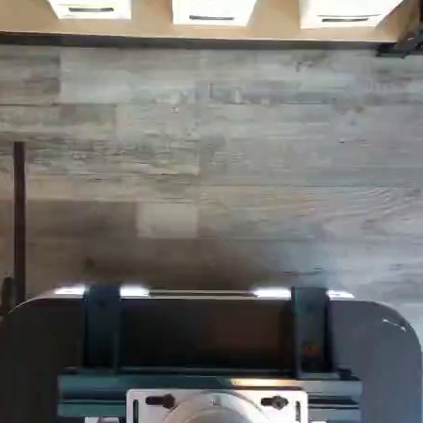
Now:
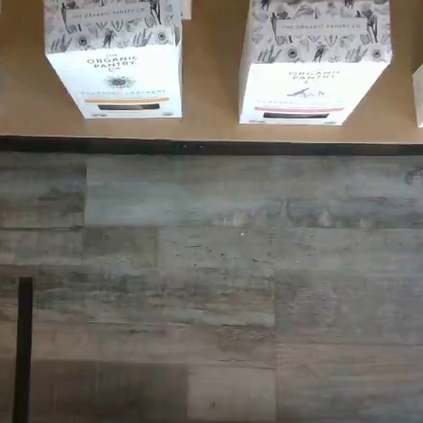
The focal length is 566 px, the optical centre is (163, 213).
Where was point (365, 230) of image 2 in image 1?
[265, 105]
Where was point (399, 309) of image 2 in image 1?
[285, 161]
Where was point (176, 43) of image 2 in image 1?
out of view
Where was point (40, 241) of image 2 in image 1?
[28, 114]
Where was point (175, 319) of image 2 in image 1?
[128, 171]
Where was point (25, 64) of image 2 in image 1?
out of view
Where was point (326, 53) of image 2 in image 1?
out of view
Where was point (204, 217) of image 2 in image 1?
[150, 96]
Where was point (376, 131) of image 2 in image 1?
[271, 30]
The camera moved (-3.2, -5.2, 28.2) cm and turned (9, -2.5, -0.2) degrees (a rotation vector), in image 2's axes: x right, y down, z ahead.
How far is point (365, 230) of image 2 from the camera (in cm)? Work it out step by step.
In image 1: (265, 105)
Lens distortion: small
Corrected for the turn = (265, 105) rotated by (-9, 2.5, 0.2) degrees = (289, 195)
Parallax in x = 289 - 365 = -76 px
Pixels from centre = 289 - 163 = 126 px
Depth = (focal length * move right - pixels from centre * move ahead) / parallax = (566 * (-3.2) - 126 * 28.2) / (-76) = (-1811.2 - 3553.2) / (-76) = -5364.4 / (-76) = 70.6 cm
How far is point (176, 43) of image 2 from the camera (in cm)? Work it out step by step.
In image 1: out of view, so can't triangulate
Estimated depth: about 50.8 cm
